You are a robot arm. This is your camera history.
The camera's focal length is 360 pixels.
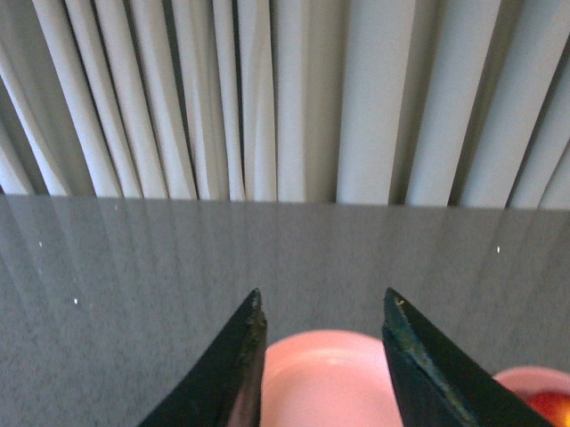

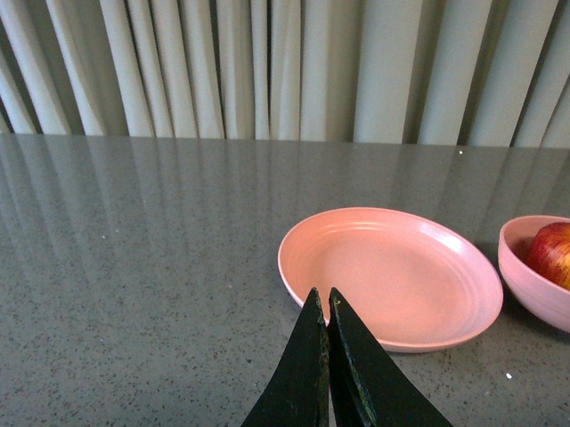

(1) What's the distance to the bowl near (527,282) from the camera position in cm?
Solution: That's 27.2 centimetres.
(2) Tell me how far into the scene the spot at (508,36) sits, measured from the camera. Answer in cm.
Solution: It's 60.3 centimetres away.
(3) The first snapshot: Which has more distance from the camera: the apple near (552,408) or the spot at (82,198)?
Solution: The spot at (82,198) sits farther back.
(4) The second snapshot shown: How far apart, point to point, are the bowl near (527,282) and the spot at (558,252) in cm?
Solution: Best guess: 4.9 centimetres.
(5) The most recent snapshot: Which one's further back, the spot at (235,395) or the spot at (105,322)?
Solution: That's the spot at (105,322).
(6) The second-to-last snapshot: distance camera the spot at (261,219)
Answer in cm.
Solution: The depth is 61.2 centimetres.
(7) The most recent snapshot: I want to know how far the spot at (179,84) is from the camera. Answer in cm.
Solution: 65.4 centimetres, roughly.
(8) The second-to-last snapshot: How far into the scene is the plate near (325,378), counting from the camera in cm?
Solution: About 33.9 centimetres.
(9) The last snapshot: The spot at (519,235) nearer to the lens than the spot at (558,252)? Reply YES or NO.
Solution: NO
